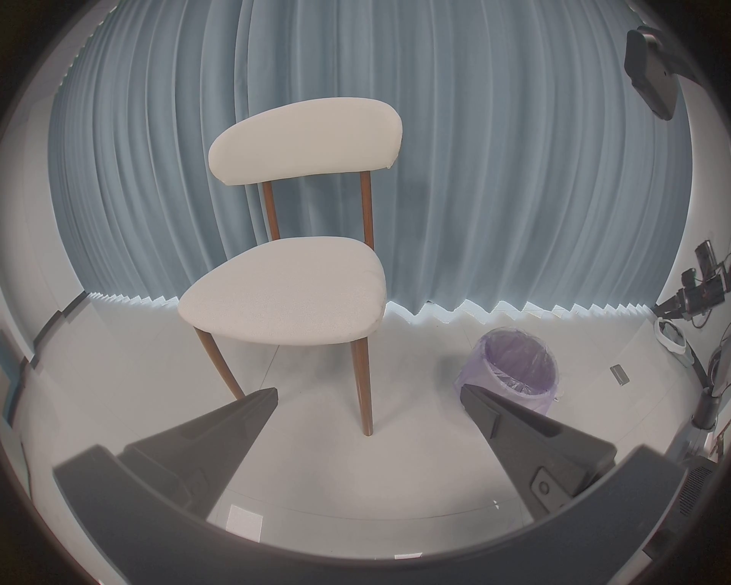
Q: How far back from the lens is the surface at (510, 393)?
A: It's roughly 34.0 cm from the lens.
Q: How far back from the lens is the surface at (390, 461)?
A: It's roughly 43.1 cm from the lens.
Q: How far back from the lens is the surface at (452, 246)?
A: It's roughly 73.3 cm from the lens.
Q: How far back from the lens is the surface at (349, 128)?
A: It's roughly 34.5 cm from the lens.
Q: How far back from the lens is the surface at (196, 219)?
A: It's roughly 63.7 cm from the lens.
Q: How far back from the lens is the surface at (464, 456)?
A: It's roughly 41.7 cm from the lens.
